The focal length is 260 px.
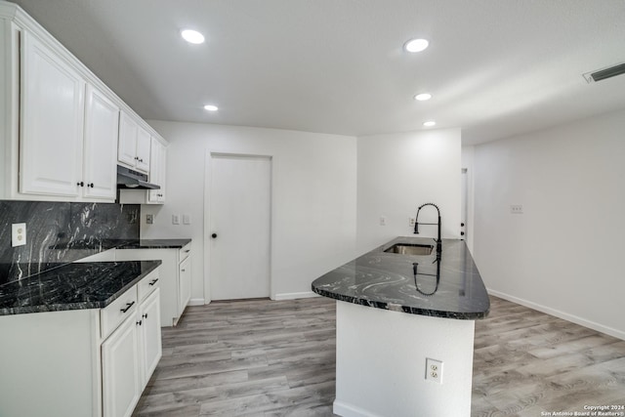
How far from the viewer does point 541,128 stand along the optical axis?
3.52m

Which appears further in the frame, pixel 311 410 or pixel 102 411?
pixel 311 410

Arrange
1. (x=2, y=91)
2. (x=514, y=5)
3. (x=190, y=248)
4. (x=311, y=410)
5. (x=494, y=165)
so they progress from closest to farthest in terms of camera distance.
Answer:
(x=2, y=91) < (x=514, y=5) < (x=311, y=410) < (x=190, y=248) < (x=494, y=165)

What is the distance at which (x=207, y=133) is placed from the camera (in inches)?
139

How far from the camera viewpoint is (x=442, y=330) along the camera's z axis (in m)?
1.33

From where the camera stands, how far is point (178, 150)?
345 centimetres

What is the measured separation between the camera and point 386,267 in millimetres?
1885

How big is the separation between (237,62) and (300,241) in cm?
247

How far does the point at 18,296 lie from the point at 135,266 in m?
0.68

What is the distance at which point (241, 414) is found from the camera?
1674 mm

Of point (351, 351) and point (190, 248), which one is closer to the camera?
point (351, 351)

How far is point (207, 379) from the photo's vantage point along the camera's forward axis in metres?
2.01

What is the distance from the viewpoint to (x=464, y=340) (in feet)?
4.25

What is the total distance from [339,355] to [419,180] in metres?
2.84

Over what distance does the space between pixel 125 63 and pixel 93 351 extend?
1.99 meters

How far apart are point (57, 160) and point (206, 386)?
1740 mm

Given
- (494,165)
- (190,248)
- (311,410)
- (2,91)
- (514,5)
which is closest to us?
(2,91)

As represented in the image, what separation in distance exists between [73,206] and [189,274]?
1.61 m

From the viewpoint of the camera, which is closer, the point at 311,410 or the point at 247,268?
the point at 311,410

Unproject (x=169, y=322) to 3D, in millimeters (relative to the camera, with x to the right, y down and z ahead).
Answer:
(-1540, 1230, 2844)

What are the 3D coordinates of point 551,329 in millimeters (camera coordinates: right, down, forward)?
(2672, 1355, 2957)

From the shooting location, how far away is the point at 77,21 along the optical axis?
1579 millimetres

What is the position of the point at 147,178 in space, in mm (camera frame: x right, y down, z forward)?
(-1756, -323, 2820)
